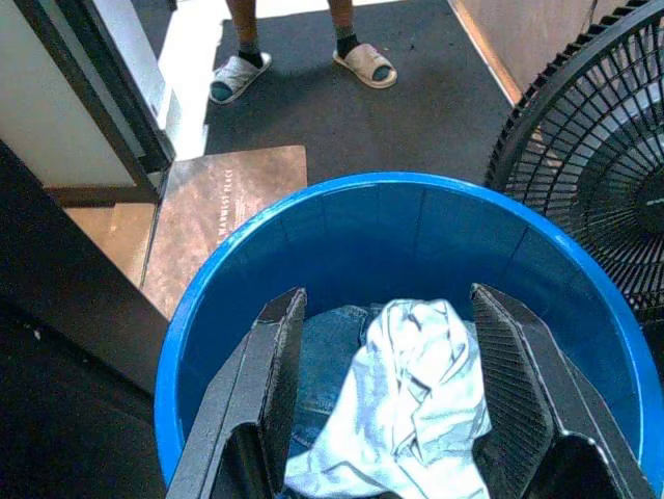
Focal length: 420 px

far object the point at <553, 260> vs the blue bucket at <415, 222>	the blue bucket at <415, 222>
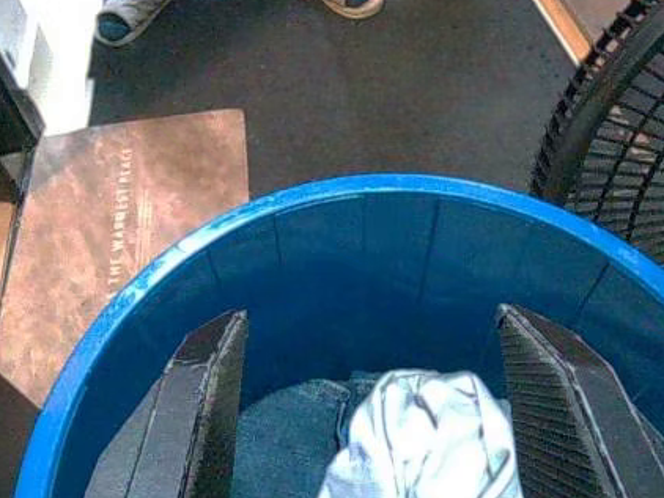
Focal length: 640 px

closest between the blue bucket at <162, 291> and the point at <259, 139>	the blue bucket at <162, 291>
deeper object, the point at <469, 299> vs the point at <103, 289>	the point at <103, 289>
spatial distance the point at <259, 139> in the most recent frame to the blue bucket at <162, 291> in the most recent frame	80.7 cm
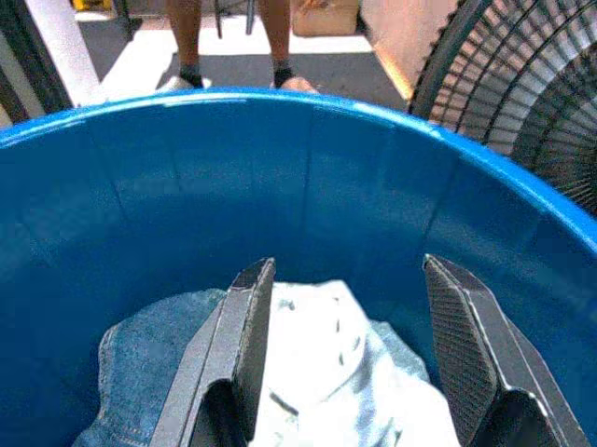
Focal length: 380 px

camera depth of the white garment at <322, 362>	19.9 cm
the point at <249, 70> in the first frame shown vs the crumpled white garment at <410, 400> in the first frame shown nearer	the crumpled white garment at <410, 400> in the first frame shown
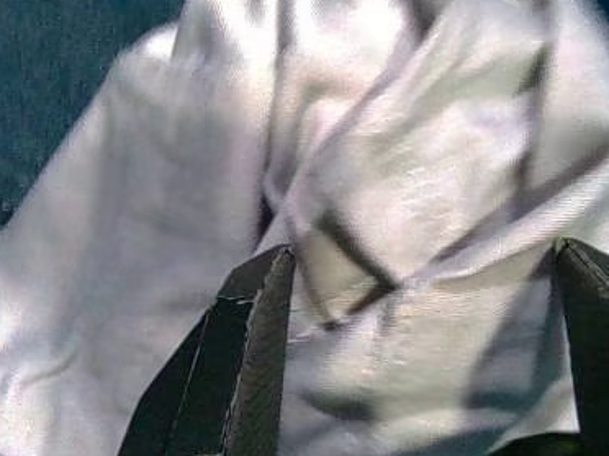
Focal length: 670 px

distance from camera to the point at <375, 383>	10.5 cm
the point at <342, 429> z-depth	10.9 cm
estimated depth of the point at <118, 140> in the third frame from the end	111.0 cm
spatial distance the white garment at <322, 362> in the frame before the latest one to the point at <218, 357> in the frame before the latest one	13.9 cm
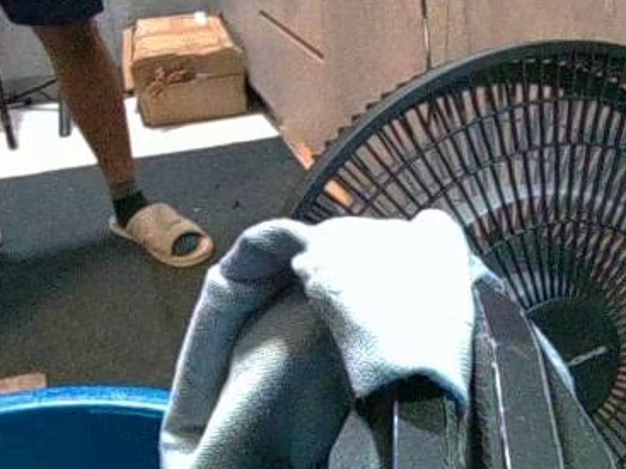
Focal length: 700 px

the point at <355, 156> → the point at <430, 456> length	26.7 cm
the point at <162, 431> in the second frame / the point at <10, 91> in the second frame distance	111.0 cm
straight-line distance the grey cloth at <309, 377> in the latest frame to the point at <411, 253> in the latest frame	2.1 cm
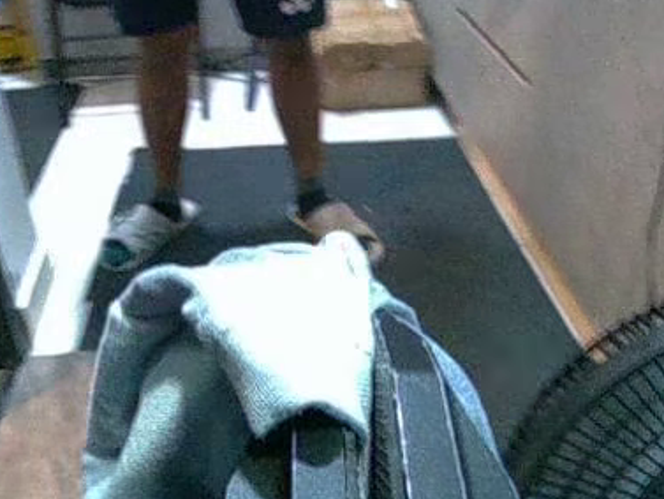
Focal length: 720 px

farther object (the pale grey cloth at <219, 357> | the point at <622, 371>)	the point at <622, 371>
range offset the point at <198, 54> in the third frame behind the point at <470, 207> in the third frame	104.1 cm
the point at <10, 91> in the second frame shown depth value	102.5 cm
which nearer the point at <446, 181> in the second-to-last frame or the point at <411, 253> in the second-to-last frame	the point at <411, 253> in the second-to-last frame
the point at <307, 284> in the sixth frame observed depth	10.1 cm
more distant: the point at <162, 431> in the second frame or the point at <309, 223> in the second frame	the point at <309, 223> in the second frame
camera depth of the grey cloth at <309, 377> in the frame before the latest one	9.3 cm
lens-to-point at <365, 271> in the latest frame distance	10.8 cm
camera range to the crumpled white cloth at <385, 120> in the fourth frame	10.9 cm
